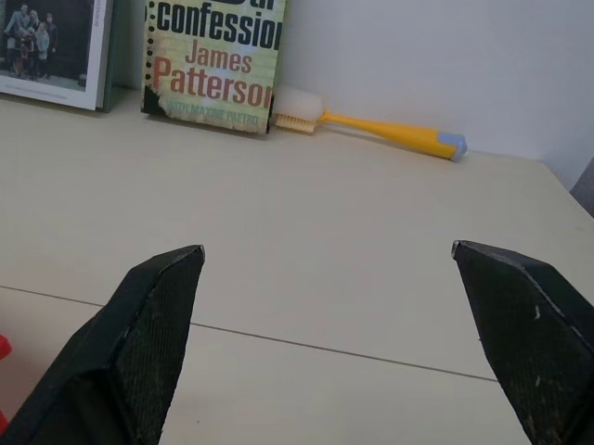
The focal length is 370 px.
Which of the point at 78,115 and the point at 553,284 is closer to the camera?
the point at 553,284

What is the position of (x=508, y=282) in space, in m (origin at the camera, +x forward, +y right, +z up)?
(0.078, 0.046, -0.013)

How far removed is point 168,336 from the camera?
0.077 meters

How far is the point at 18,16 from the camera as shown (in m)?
0.462

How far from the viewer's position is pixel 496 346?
0.083m

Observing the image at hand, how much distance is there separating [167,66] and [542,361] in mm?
512

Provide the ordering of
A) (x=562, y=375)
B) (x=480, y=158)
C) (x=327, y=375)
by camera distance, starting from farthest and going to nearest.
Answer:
(x=480, y=158) → (x=327, y=375) → (x=562, y=375)

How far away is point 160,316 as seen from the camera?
0.073 metres

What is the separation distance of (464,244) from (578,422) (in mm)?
47

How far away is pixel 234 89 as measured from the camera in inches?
18.85

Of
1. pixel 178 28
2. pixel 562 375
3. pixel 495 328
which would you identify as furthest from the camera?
pixel 178 28

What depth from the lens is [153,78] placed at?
479mm

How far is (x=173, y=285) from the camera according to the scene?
0.264 ft

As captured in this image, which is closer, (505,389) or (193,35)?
(505,389)

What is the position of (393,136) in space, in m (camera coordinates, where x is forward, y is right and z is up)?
(0.540, 0.149, 0.124)

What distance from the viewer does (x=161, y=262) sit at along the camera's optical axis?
0.267 feet

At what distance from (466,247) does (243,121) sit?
0.429 metres

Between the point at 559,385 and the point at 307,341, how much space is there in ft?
0.621

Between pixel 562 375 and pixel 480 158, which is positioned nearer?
pixel 562 375

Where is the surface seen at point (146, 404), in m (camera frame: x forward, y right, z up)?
(0.066, -0.027, -0.034)

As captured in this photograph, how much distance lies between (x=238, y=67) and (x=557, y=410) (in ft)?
1.592

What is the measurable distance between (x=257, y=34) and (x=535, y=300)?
0.478 meters

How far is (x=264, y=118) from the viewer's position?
19.17 inches
